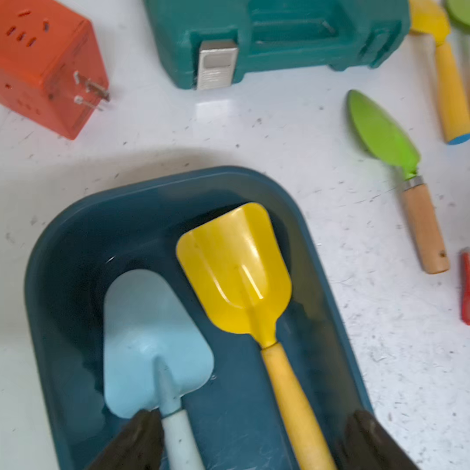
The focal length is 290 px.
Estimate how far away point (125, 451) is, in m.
0.073
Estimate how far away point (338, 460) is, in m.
0.213
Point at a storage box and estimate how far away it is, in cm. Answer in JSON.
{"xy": [53, 293], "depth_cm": 17.1}
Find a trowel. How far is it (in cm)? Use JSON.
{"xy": [153, 343], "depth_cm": 20.6}
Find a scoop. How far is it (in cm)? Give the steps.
Location: (234, 269)
Endpoints: (214, 219), (334, 462)
Apparent size = √((334 − 214)² + (462 − 219)²) = 271 px
True size ≈ 18.5 cm
Depth = focal length × true size / apparent size = 290 × 18.5 / 271 = 19.8 cm
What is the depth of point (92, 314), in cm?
21.1
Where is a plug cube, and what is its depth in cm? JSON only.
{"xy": [18, 62], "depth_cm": 17.7}
